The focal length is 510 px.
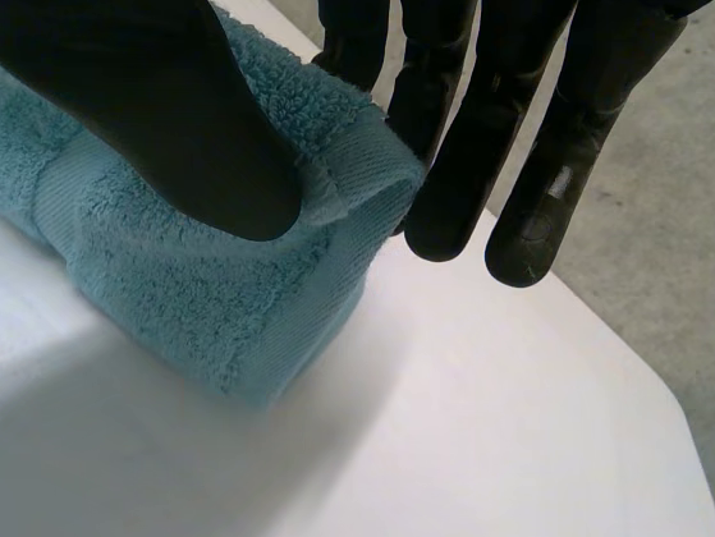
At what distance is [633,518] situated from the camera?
1.052 feet

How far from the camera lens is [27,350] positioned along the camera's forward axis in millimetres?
152

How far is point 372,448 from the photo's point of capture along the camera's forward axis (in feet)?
0.712

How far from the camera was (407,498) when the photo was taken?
21.0cm

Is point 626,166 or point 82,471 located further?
point 626,166

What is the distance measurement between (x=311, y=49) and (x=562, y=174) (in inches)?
23.75

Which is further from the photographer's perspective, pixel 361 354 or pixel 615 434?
pixel 615 434

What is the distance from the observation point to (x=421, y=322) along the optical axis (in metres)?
0.320

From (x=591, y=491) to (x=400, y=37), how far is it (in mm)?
537

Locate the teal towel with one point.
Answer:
[188, 289]

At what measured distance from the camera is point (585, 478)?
0.316 m

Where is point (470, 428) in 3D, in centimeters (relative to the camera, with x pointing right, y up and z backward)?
(6.2, -8.8, -27.4)

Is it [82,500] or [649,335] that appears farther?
[649,335]

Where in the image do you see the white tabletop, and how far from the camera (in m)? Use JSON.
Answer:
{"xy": [471, 455], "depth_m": 0.258}

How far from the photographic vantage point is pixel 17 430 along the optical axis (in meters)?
0.136

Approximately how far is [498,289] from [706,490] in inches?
10.40

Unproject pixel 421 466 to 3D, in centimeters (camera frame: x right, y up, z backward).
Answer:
(2.9, -9.0, -22.9)

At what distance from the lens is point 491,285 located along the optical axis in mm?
448

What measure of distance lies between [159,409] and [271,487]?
0.047m
